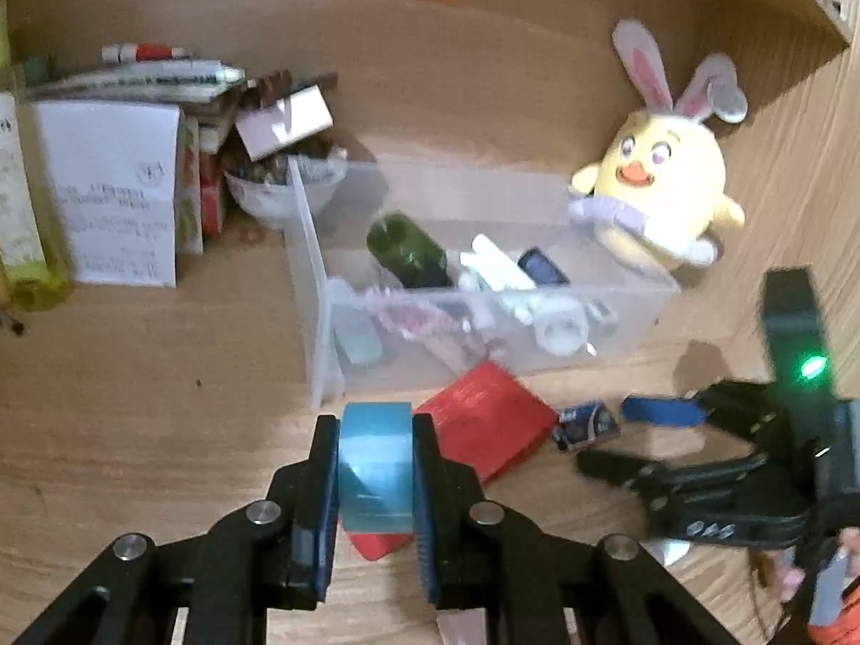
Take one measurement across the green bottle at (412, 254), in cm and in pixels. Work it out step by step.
True size ≈ 3.8 cm
Opposite edges: (394, 274), (430, 236)
Apparent size = √((430 − 394)² + (274 − 236)²) = 52 px
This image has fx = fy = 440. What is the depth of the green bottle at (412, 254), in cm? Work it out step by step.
Depth = focal length × true size ÷ apparent size = 440 × 3.8 ÷ 52 = 32.2 cm
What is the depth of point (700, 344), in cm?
34.7
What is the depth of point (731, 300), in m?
0.378
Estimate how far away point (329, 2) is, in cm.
31.2
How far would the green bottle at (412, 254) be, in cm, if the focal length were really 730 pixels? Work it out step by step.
Depth = focal length × true size ÷ apparent size = 730 × 3.8 ÷ 52 = 53.3 cm
